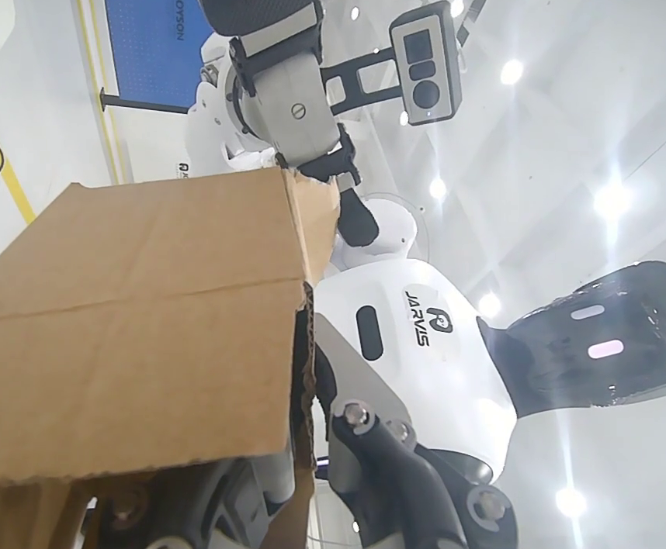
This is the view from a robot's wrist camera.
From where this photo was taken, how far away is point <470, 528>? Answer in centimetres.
Looks like 6.5 centimetres.
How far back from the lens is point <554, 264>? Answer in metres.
Roughly 4.133 metres.
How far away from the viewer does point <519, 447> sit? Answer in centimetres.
Approximately 406.4 centimetres.
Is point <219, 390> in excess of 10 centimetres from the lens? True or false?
False
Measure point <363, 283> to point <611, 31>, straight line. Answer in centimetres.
About 477.6 centimetres, straight-line.
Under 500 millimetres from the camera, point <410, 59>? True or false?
True
